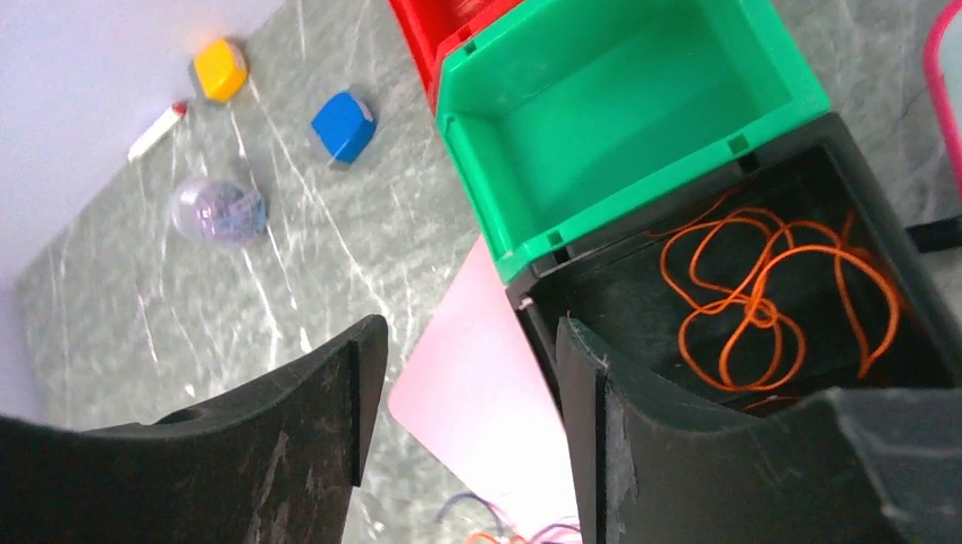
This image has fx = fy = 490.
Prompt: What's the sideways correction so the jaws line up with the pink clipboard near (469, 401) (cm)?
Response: 0.9 left

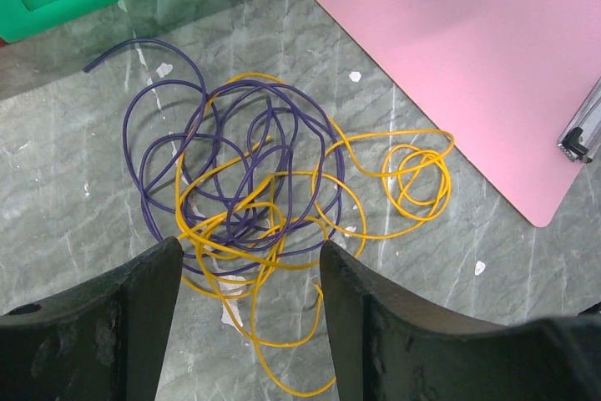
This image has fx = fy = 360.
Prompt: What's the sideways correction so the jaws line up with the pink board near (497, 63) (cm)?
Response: 16.5 right

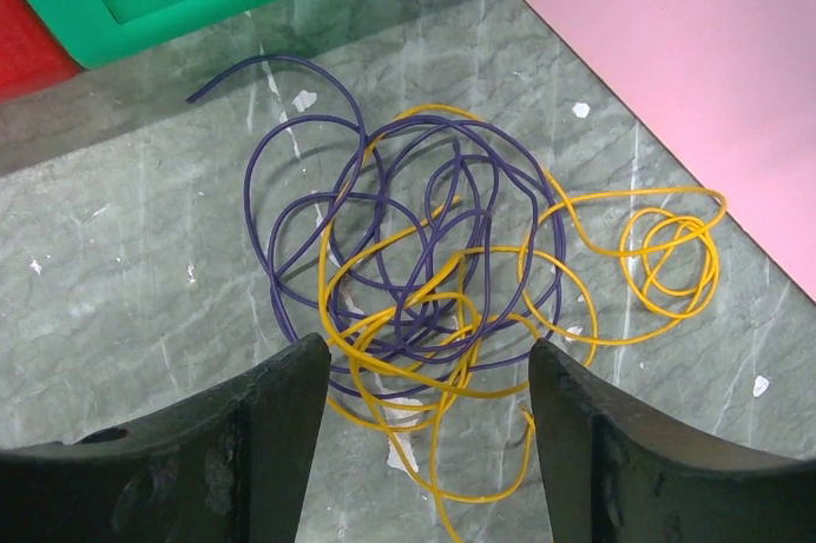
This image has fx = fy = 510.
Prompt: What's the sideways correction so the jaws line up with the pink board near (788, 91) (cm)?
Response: 16.7 right

